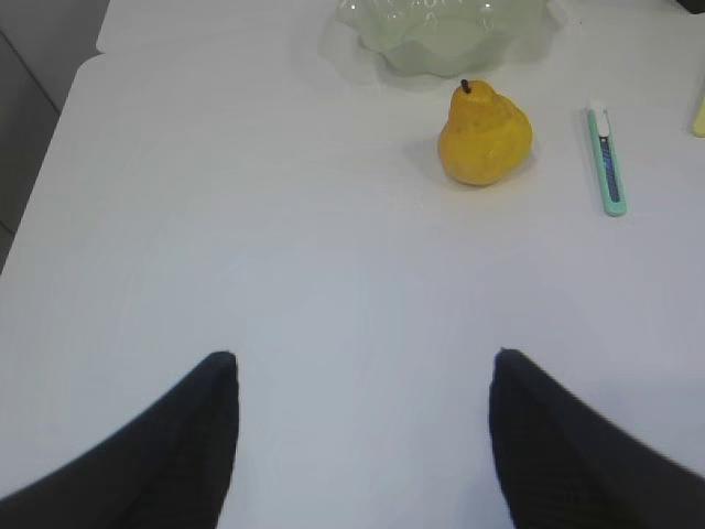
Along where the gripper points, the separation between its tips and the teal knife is 13.6 inches.
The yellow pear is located 13.0 inches from the end effector's fingertips.
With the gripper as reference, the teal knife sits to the right.
